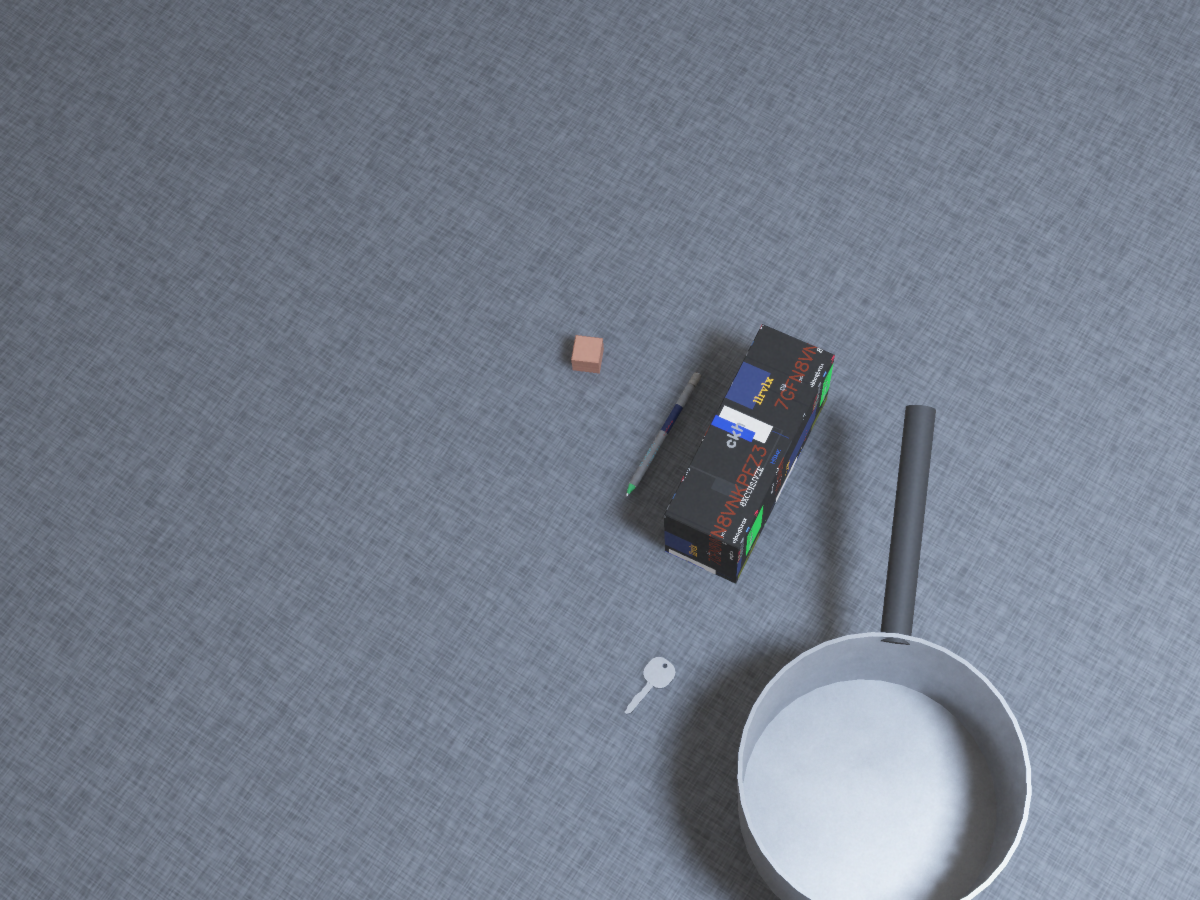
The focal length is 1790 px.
**Question:** Camera distance of the pot located at (884, 749)?
**Answer:** 1.35 m

**Question:** Distance of the block located at (587, 354) from camera < 2 m?
**Answer:** yep

**Question:** Checking: how far is the key located at (653, 679) from my camera right now?
**Answer:** 1.37 m

**Question:** What's the camera's distance to the pen located at (663, 432)?
**Answer:** 1.44 m

